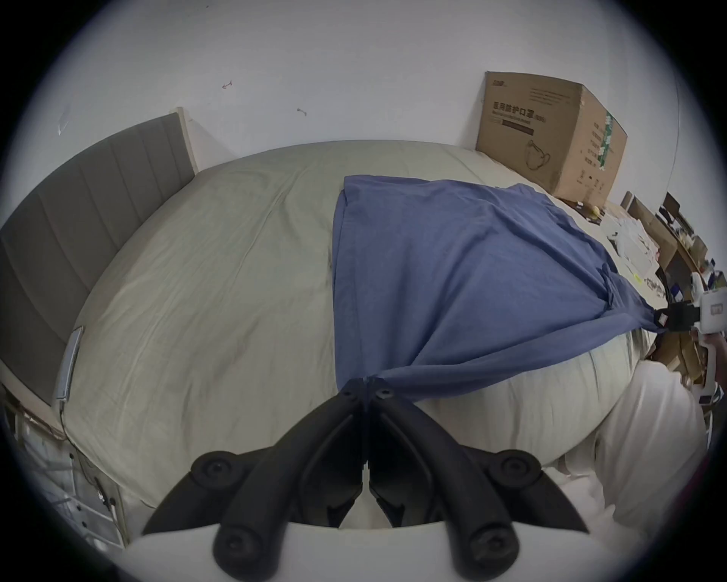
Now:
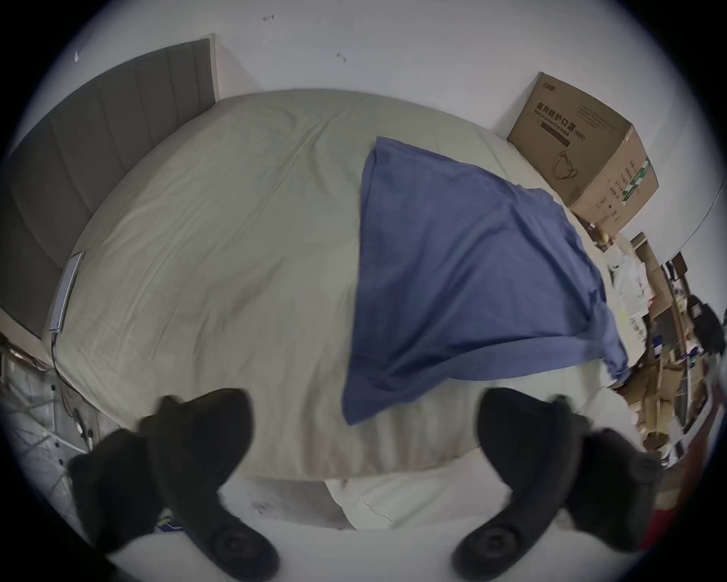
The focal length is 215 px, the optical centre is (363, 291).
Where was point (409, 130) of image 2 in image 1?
[377, 165]
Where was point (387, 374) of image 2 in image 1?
hidden
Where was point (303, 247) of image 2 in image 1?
[280, 299]
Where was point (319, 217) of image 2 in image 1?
[293, 266]
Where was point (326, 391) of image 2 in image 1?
hidden
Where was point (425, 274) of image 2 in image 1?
[413, 300]
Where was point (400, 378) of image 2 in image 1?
hidden
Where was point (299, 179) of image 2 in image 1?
[273, 234]
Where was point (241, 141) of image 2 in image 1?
[218, 208]
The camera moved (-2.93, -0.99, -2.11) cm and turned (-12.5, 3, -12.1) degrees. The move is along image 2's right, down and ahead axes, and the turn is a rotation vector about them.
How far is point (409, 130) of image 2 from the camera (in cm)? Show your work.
Same point in image 1: (377, 165)
Lens distortion: too large to triangulate
Depth ≈ 47.7 cm
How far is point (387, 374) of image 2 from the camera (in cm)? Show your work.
Same point in image 1: hidden, so can't triangulate
Depth ≈ 18.5 cm
